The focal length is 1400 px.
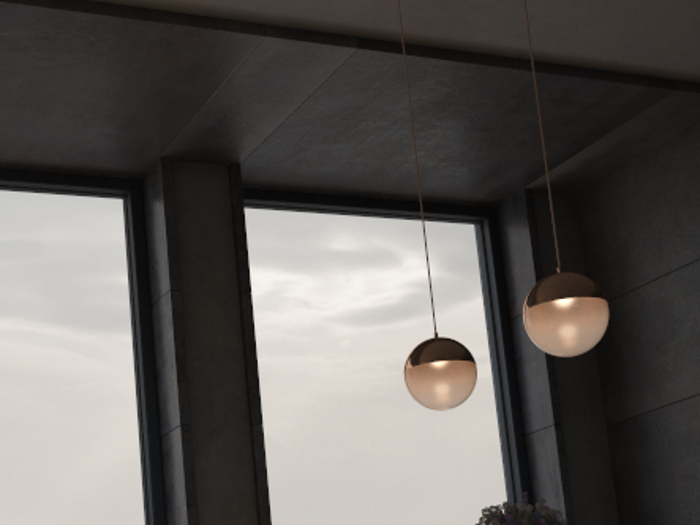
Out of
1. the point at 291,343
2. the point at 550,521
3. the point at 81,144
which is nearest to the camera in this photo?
the point at 550,521

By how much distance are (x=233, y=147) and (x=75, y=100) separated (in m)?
0.85

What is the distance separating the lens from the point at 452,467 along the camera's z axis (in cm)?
672

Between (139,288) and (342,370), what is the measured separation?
106 cm

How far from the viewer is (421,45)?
5.52 metres

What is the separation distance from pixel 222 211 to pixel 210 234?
13 cm

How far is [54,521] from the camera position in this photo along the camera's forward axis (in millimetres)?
5749

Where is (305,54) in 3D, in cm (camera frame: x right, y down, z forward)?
(-17, -78, 538)

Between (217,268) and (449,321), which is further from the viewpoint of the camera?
(449,321)

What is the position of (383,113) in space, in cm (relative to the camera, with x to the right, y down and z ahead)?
(14, -62, 598)

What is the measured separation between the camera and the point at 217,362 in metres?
6.02

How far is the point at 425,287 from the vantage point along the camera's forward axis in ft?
22.9

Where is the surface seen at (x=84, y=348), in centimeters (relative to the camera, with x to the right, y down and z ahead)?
(-116, 38, 605)

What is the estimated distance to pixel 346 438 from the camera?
21.3 feet

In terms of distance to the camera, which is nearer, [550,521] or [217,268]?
[550,521]

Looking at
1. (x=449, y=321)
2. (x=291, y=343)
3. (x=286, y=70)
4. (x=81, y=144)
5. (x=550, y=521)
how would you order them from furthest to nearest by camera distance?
(x=449, y=321) → (x=291, y=343) → (x=81, y=144) → (x=286, y=70) → (x=550, y=521)

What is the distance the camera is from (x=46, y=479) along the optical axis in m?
5.79

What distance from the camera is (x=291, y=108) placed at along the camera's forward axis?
5.84 meters

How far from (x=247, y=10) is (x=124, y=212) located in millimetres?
1557

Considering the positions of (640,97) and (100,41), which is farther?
(640,97)

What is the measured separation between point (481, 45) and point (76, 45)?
5.13 ft

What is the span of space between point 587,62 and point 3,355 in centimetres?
271

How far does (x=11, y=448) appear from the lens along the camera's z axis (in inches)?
227
